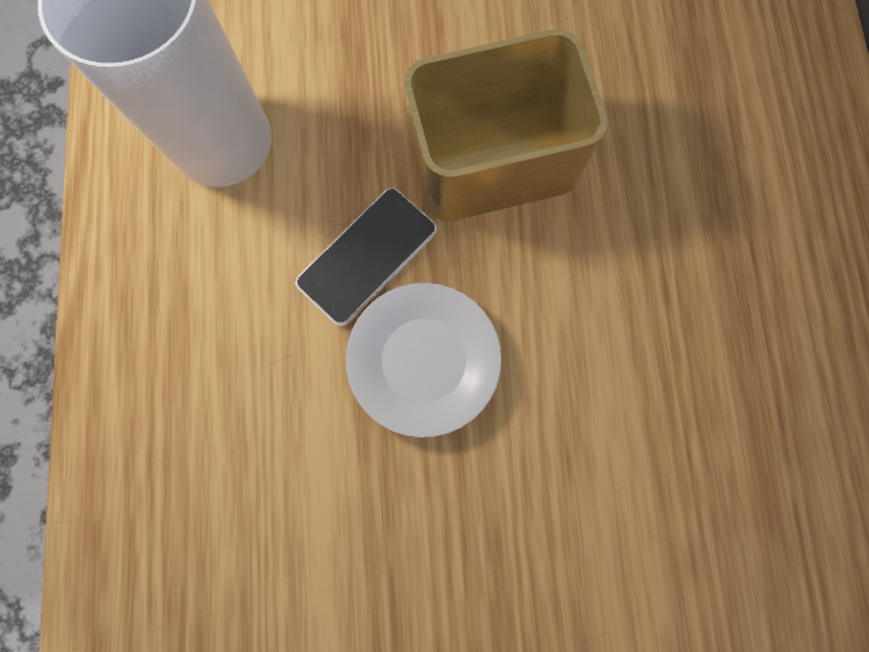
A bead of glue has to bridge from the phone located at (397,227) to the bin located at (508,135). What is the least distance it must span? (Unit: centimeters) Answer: 0.6
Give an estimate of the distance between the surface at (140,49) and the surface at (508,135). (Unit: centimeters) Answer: 35.7
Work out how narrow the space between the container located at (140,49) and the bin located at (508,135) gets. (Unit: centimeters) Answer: 14.4
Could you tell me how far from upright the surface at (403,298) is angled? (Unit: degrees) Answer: 64
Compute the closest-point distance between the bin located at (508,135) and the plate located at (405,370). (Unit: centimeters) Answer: 7.3
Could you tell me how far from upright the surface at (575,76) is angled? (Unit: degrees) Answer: 0
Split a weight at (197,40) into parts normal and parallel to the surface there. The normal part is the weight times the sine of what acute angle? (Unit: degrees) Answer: 0
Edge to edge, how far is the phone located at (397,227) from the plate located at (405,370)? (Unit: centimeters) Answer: 1.4
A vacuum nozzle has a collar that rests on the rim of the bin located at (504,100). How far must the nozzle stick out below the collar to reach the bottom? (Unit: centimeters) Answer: 9.6
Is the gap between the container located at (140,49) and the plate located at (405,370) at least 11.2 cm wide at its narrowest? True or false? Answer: true
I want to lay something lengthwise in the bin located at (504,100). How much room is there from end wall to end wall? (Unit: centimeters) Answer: 15.2
